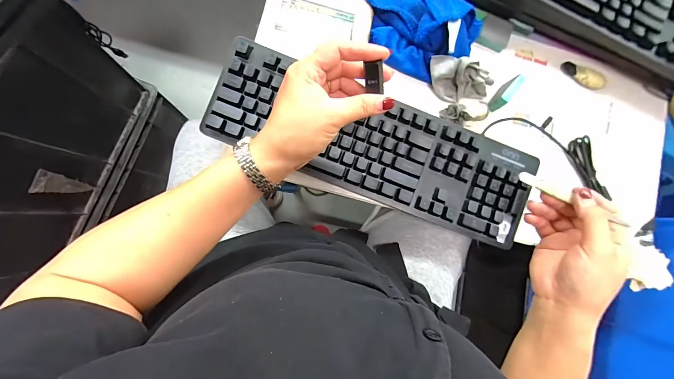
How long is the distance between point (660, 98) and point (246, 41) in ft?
2.008

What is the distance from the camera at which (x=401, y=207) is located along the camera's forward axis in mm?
411

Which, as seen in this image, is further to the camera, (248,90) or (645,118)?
(645,118)

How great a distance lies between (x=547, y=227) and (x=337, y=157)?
0.844 ft

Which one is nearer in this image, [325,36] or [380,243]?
[325,36]

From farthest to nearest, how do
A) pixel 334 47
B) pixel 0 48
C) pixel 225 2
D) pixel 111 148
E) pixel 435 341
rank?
pixel 225 2
pixel 111 148
pixel 0 48
pixel 334 47
pixel 435 341

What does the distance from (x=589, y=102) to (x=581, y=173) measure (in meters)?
0.118

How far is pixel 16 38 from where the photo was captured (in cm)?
38.4

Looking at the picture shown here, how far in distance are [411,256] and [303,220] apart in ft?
2.242

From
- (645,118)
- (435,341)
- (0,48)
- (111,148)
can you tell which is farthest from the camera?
(111,148)

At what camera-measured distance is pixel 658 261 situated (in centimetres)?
43.6

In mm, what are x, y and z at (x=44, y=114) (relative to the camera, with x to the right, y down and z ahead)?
(-483, -124, 503)

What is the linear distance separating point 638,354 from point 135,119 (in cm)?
108.8

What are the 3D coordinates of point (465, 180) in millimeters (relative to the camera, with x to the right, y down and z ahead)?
(170, -12, 403)

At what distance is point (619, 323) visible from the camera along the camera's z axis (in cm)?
53.1

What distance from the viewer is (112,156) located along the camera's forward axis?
0.700m

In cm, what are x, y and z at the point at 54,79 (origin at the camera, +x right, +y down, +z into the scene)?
(-45.7, -17.8, 49.3)

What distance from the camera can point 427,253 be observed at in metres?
0.465

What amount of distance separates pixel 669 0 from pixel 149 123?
3.221ft

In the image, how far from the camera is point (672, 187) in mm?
853

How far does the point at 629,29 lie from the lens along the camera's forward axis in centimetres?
41.1

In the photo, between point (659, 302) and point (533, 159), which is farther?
point (659, 302)

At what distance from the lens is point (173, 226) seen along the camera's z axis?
0.839 feet
